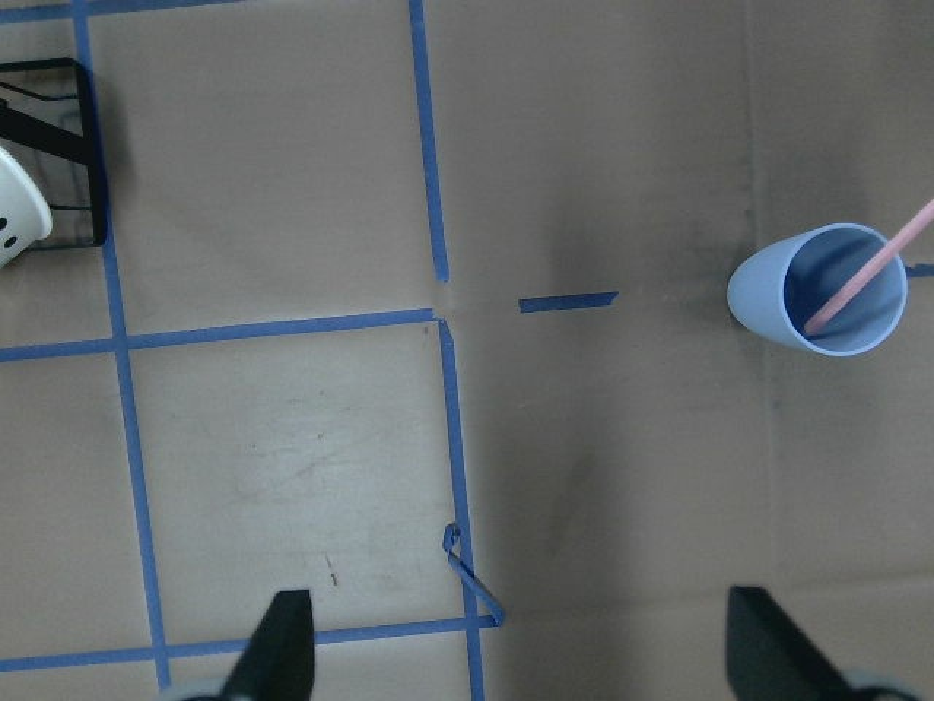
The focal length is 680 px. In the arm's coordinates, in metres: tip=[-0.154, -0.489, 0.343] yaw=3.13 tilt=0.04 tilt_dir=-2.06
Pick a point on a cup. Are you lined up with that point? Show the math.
Cup: pixel (854, 297)
Spot straight below the gripper: (480, 396)
Offset right in the picture ≈ 0.241 m
Offset up in the picture ≈ 0.071 m
Picture right, in the arm's axes = (cos(yaw), sin(yaw)) = (cos(3.13), sin(3.13)) = (-1.000, 0.012)
Picture up, in the arm's axes = (-sin(yaw), cos(yaw)) = (-0.012, -1.000)
Move = offset right × picture right + offset up × picture up = 0.241 × (-1.000, 0.012) + 0.071 × (-0.012, -1.000) = (-0.242, -0.068) m
Goal = tip + move = (-0.154, -0.489) + (-0.242, -0.068) = (-0.396, -0.557) m
Length of the move = √((-0.242)² + (-0.068)²) = 0.251 m
Lined up (within 0.02 m)? 0.251 ≥ 0.02, so no
